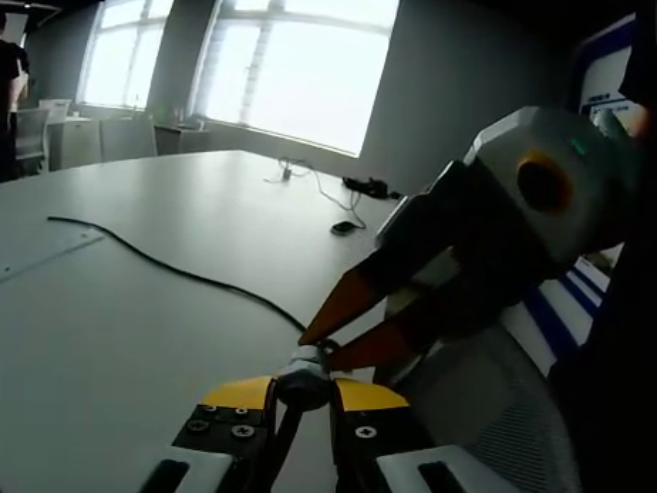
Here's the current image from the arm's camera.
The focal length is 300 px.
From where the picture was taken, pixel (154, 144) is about 65.6in away.
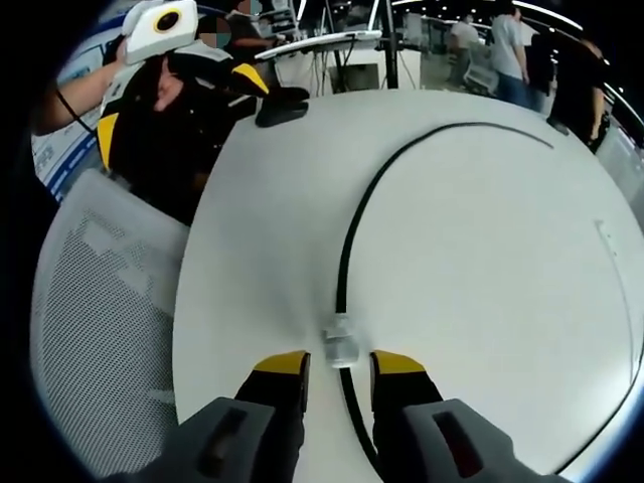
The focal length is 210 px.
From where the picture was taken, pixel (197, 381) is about 4.7in away.
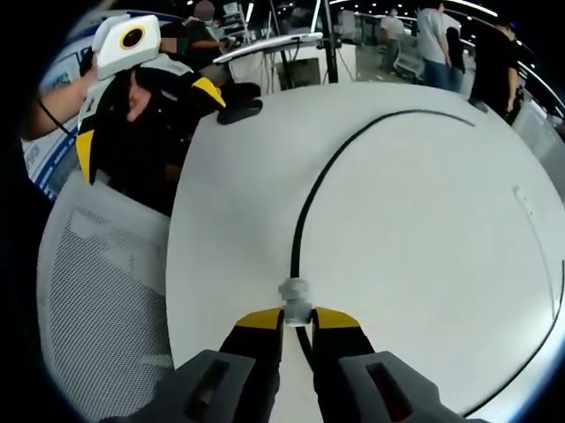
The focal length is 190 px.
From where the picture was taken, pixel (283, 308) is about 4.2in away.
